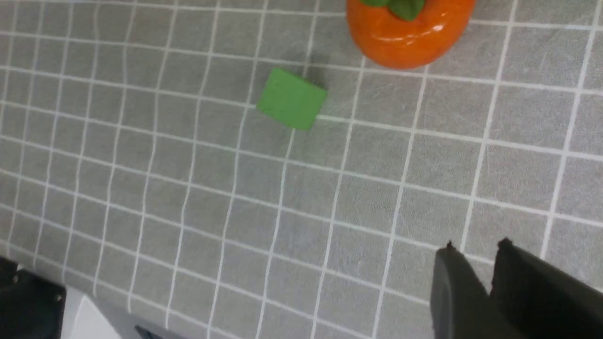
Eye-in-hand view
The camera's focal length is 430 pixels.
Which of pixel (319,270) and pixel (136,114) is at the greater distance from the camera? Format: JSON
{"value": "pixel (136,114)"}
Give me the range from the camera to pixel (64,126). Use m. Format: JSON
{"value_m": 0.469}
how far between pixel (556,316) and pixel (2,302)
Use m. Format: JSON
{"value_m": 0.503}
How far are pixel (487,118) and pixel (64,126) from each other? Use m. Format: JSON
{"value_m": 0.427}
the depth at pixel (2,302)? Use m. Format: JSON
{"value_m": 0.426}
ok so pixel (556,316) and pixel (327,163), which one is further away from the camera in this shot
Format: JSON
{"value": "pixel (327,163)"}
